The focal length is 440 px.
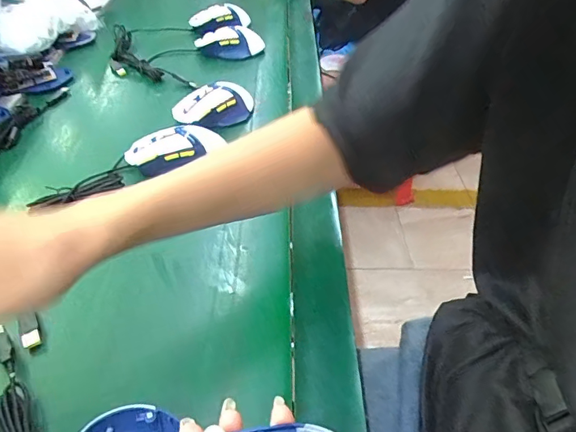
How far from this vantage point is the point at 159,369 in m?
0.356

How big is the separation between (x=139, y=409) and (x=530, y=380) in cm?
27.7

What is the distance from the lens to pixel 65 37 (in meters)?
0.765

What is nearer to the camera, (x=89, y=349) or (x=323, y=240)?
(x=89, y=349)

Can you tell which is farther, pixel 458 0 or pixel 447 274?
pixel 447 274

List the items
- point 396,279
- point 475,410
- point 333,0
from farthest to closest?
point 396,279, point 333,0, point 475,410

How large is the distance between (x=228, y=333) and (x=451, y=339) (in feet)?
0.645

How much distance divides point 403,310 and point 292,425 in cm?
110.6

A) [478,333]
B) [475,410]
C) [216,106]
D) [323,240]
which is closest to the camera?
[475,410]

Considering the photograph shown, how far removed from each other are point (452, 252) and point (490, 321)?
109.2 cm

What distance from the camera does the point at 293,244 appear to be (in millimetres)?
459

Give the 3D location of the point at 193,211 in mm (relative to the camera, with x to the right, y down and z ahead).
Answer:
(-65, -3, 299)

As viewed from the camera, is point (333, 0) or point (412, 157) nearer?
point (412, 157)

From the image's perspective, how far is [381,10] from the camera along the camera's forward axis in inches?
43.44

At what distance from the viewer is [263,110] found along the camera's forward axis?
64.5cm

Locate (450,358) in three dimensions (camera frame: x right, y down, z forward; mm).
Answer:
(139, 122, 377)

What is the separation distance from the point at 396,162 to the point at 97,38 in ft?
2.213

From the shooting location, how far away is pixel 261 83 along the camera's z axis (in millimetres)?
707

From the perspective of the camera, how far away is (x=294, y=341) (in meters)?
0.375

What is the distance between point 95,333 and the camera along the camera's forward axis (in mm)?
366

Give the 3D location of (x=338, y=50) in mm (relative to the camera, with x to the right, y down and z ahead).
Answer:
(130, -427, 1130)

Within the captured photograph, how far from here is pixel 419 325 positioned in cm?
42.0

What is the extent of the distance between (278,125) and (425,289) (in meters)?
1.122
